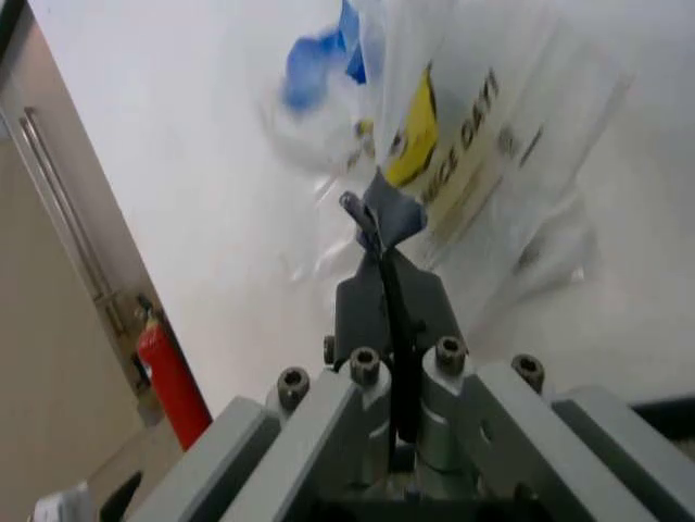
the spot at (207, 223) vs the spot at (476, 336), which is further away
the spot at (207, 223)
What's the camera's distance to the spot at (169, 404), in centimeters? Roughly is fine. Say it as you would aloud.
ninety-nine centimetres
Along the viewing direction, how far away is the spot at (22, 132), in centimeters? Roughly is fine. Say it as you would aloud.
two hundred seventy-one centimetres
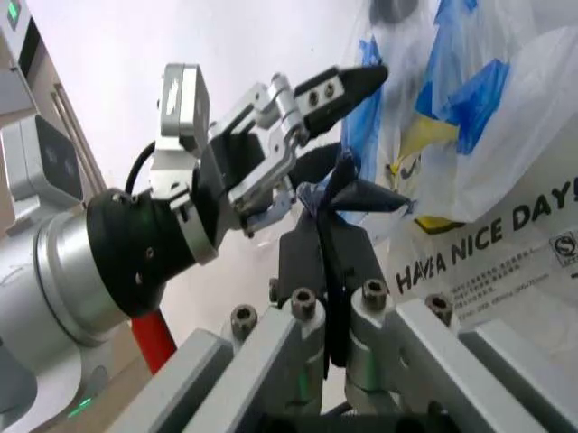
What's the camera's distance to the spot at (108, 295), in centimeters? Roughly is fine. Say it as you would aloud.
eighteen centimetres
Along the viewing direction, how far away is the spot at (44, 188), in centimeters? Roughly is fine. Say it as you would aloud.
nineteen centimetres
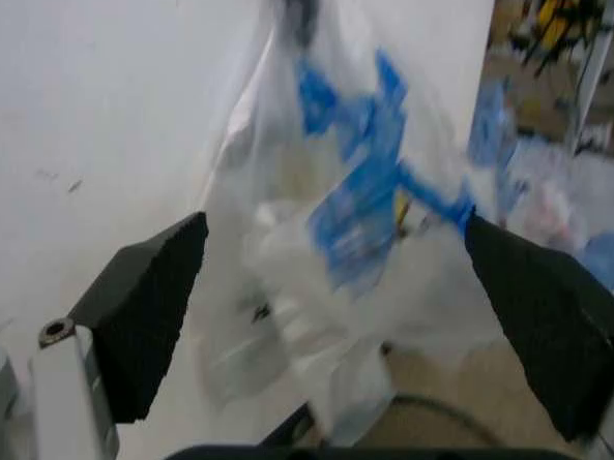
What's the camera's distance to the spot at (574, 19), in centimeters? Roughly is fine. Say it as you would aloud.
two hundred twenty-four centimetres
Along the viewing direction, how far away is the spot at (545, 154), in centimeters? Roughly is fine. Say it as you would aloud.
one hundred three centimetres
